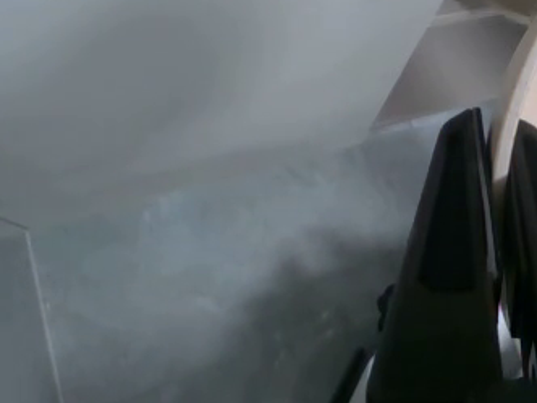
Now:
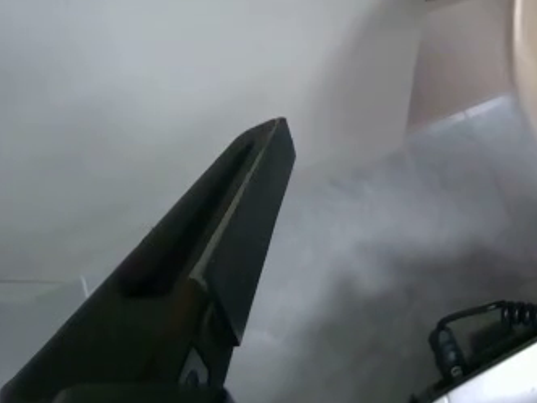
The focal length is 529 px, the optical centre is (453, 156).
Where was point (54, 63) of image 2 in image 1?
[185, 17]
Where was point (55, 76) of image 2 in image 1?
[178, 27]
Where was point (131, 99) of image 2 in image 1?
[208, 55]
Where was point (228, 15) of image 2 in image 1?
[310, 4]
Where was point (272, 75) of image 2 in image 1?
[308, 56]
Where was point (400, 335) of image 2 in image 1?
[335, 313]
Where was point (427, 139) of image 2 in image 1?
[378, 141]
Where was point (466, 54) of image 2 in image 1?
[425, 70]
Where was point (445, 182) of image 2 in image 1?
[389, 180]
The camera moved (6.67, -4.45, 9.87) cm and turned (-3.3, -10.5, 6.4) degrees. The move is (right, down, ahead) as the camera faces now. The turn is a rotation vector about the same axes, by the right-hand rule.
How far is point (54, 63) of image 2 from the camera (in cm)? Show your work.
Match in image 1: (185, 17)
Lens distortion: too large to triangulate
Depth by eye ≈ 22.8 cm
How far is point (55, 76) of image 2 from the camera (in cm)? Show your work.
Match in image 1: (178, 27)
Lens distortion: too large to triangulate
Depth by eye ≈ 23.7 cm
